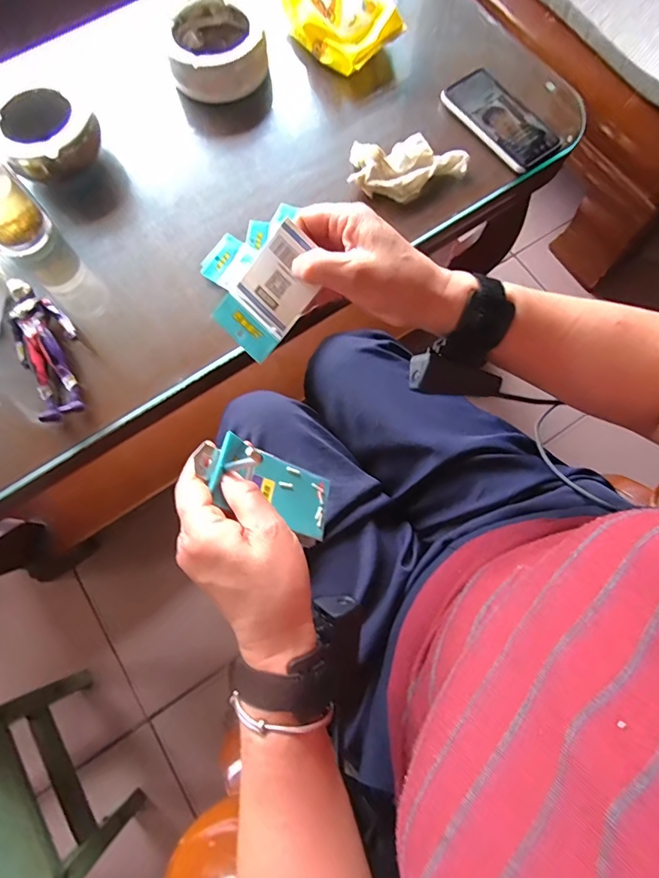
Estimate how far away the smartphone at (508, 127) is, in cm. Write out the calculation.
Opposite edges: (458, 80), (543, 161)
Real size across the view ≈ 15.8 cm
Size in pixels = √((543 - 458)² + (161 - 80)²) = 117 px
Focal length ≈ 440 px
Distance from the camera = focal length × real size / size in pixels = 440 × 15.8 / 117 = 59.4 cm
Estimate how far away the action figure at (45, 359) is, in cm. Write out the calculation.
Opposite edges: (18, 278), (62, 420)
Real size across the view ≈ 17.2 cm
Size in pixels = √((62 - 18)² + (420 - 278)²) = 149 px
Distance from the camera = focal length × real size / size in pixels = 440 × 17.2 / 149 = 50.8 cm
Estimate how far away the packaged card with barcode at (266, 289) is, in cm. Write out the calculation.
Opposite edges: (311, 240), (237, 343)
Real size across the view ≈ 9.8 cm
Size in pixels = √((311 - 237)² + (343 - 240)²) = 127 px
Distance from the camera = focal length × real size / size in pixels = 440 × 9.8 / 127 = 34.0 cm
